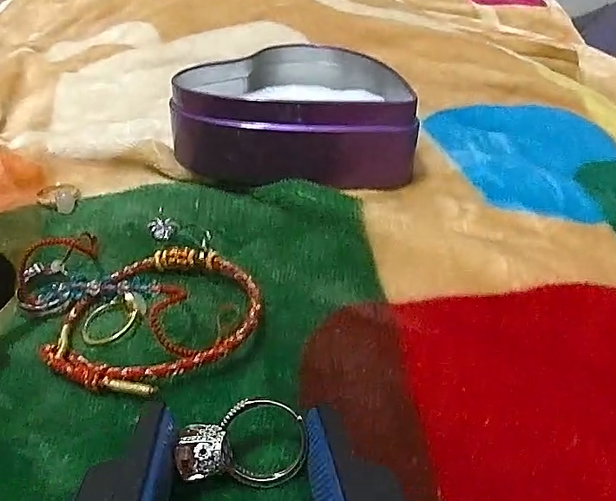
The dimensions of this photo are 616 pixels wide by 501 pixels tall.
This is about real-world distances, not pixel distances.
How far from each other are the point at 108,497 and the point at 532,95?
28.5 centimetres

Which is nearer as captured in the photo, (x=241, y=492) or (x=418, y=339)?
(x=241, y=492)

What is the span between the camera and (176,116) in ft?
0.686

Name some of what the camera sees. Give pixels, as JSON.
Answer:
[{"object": "silver stone ring", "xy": [242, 453]}]

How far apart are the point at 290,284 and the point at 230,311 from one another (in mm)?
21

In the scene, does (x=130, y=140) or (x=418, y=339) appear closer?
(x=418, y=339)

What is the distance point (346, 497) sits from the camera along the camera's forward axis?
84mm

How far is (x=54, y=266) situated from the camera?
175 millimetres

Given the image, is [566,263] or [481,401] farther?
[566,263]

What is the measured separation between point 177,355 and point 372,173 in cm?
10.4

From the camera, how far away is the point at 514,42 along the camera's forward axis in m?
0.448

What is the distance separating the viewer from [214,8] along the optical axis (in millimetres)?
352

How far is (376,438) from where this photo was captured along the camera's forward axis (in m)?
0.124

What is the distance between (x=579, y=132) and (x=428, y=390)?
0.188 meters

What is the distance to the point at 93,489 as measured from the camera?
0.270ft

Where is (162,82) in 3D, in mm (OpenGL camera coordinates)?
(-86, 104, -308)

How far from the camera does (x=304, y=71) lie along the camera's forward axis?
10.17 inches

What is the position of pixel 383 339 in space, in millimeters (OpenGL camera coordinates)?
(21, -24, -147)
